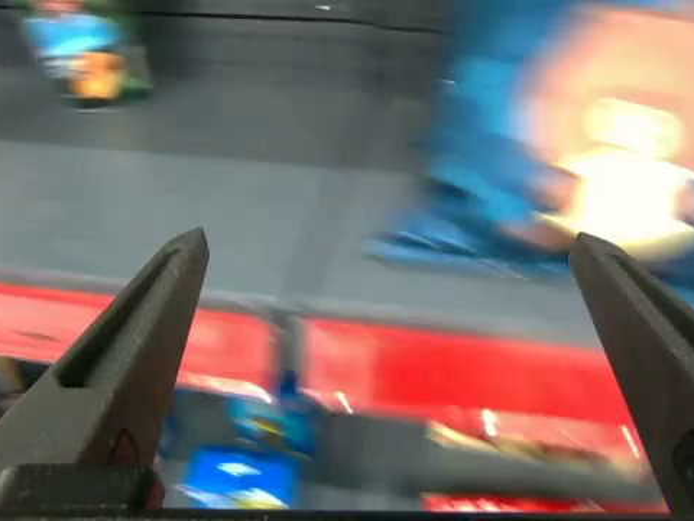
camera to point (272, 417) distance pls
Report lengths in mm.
Approximately 567 millimetres
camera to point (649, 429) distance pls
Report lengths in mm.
Approximately 89 millimetres
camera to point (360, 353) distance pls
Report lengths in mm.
Approximately 228 millimetres
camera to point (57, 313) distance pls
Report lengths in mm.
Approximately 247 millimetres
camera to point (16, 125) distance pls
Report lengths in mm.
Approximately 391 millimetres
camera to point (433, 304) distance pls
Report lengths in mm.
Approximately 229 millimetres
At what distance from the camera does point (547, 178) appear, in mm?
Approximately 205 millimetres
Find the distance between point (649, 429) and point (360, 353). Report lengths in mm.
Approximately 149 millimetres
